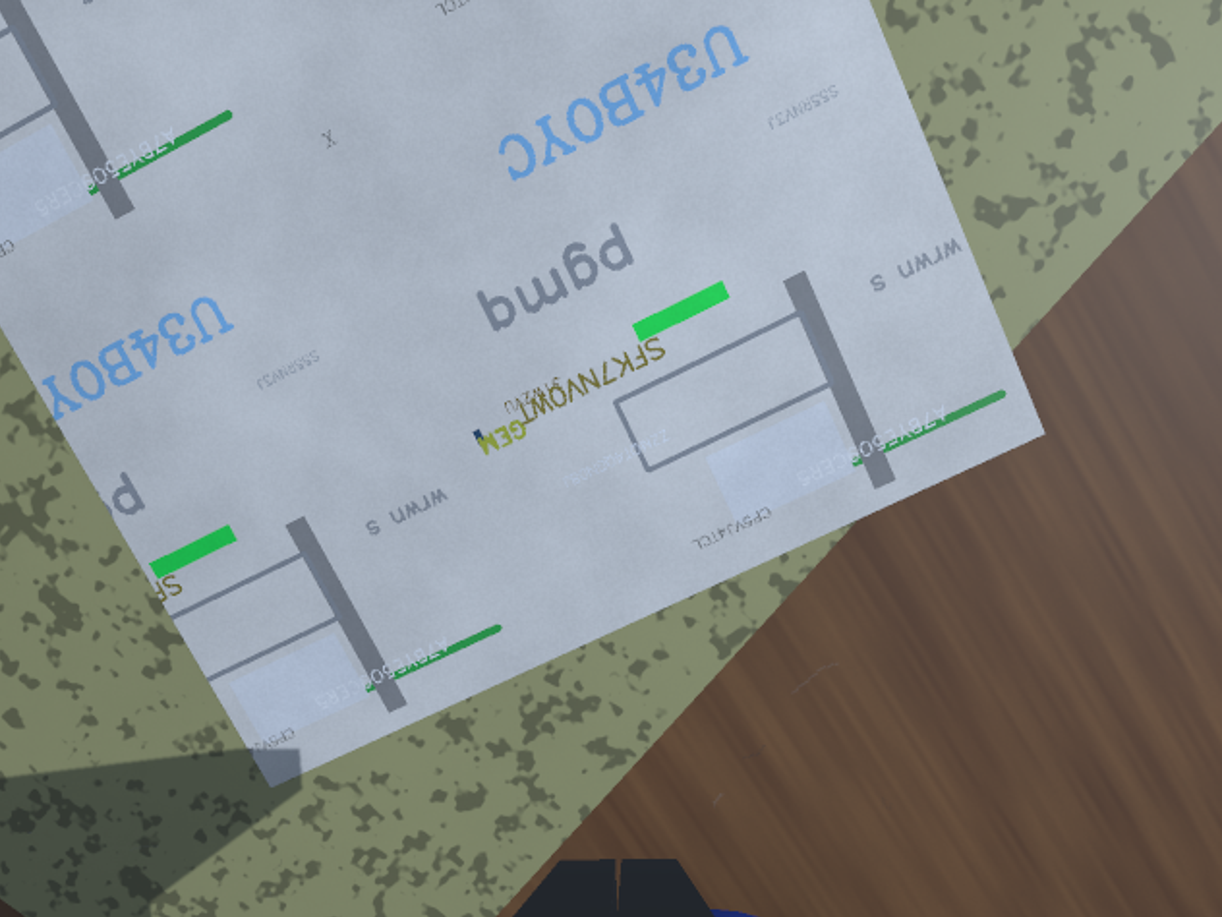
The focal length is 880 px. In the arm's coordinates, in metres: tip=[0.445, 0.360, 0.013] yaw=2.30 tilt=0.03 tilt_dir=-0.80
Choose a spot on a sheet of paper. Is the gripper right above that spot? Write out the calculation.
Sheet of paper: at (465, 316)
Going straight down, the gripper lands at: (644, 644)
Gap right in the image ≈ -0.041 m
Gap up in the image ≈ 0.079 m
Image right, in the arm's axes = (cos(yaw), sin(yaw)) = (cos(2.30), sin(2.30)) = (-0.666, 0.746)
Image up, in the arm's axes = (-sin(yaw), cos(yaw)) = (-0.746, -0.666)
Move = gap right × image right + gap up × image up = -0.041 × (-0.666, 0.746) + 0.079 × (-0.746, -0.666) = (-0.032, -0.083) m
New position = tip + move = (0.445, 0.360) + (-0.032, -0.083) = (0.413, 0.277) m
Distance to move = √((-0.032)² + (-0.083)²) = 0.089 m
Lined up (within 0.02 m)? 0.089 ≥ 0.02, so no
